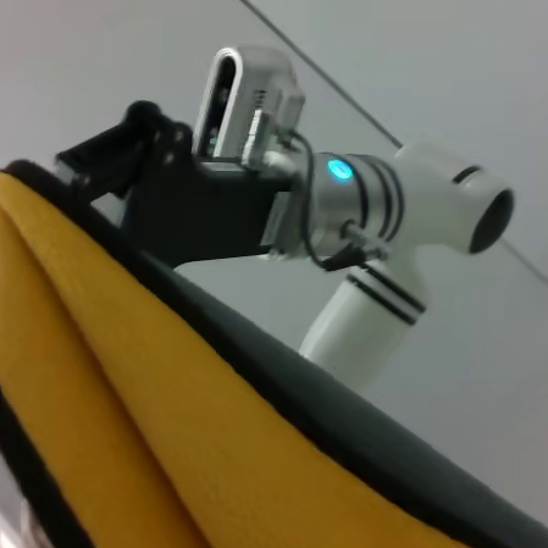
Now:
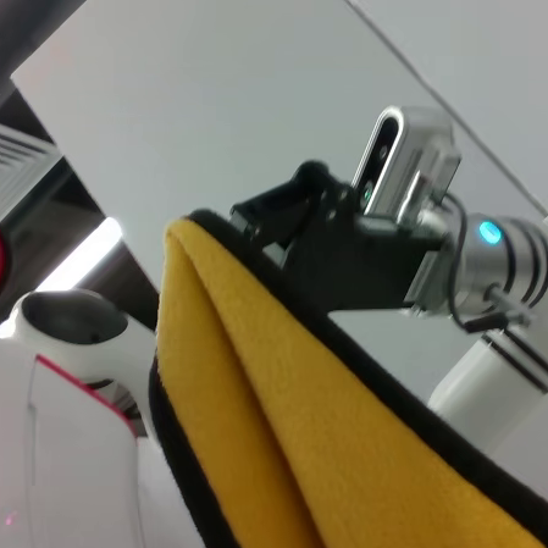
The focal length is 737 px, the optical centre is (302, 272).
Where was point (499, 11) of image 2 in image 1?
out of view
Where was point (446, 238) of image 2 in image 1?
[295, 177]
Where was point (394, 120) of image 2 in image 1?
[231, 60]
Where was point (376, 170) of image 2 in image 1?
[219, 114]
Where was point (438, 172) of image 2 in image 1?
[284, 112]
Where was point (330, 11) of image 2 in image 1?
out of view
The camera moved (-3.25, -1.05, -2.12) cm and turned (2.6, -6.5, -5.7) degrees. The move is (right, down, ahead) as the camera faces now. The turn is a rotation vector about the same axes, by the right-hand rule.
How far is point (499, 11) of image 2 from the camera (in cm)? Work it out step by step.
Same point in image 1: out of view, so can't triangulate
Estimated depth: about 79.7 cm
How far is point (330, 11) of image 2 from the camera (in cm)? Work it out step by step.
Same point in image 1: out of view, so can't triangulate
Estimated depth: about 86.2 cm
